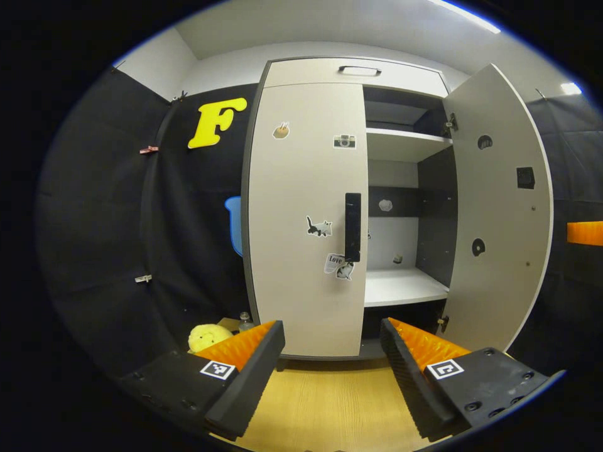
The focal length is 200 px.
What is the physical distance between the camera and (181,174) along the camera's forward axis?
0.83m

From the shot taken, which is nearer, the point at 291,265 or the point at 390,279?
the point at 291,265

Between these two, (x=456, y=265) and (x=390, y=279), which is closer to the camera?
(x=456, y=265)

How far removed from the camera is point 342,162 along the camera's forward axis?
0.38 metres

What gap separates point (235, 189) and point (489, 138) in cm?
85.1

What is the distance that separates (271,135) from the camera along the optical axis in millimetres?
399

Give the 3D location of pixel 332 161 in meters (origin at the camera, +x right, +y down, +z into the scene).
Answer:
(0.060, -0.149, 0.385)

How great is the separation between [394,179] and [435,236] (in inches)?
10.72

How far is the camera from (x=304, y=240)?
0.41 meters

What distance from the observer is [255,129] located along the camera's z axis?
0.40m

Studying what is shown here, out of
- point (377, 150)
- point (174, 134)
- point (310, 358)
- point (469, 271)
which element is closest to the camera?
point (469, 271)

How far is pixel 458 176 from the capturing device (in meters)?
0.35

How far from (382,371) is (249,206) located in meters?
0.67

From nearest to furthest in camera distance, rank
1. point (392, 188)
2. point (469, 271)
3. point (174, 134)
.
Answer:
point (469, 271) < point (392, 188) < point (174, 134)

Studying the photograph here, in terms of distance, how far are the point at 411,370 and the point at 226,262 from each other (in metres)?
0.87

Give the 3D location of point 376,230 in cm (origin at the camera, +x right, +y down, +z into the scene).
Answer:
(26.0, 1.6, 66.3)

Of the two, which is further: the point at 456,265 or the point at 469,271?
the point at 456,265

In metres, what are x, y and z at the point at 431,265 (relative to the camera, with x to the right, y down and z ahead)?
(0.408, 0.144, 0.531)

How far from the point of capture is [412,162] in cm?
61.7

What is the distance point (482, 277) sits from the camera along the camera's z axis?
0.850 feet

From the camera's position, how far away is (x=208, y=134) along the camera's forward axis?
79.6 cm

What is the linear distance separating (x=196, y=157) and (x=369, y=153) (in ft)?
2.50

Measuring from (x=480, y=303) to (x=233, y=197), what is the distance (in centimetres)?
89.1
